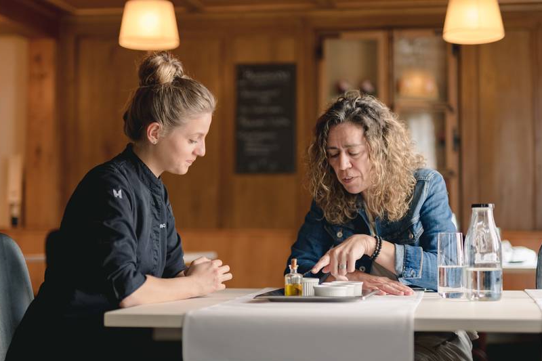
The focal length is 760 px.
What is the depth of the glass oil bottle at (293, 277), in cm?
205.1
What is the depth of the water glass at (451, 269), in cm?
199.4
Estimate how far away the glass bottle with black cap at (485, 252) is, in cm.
197.6
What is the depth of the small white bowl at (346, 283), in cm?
201.0
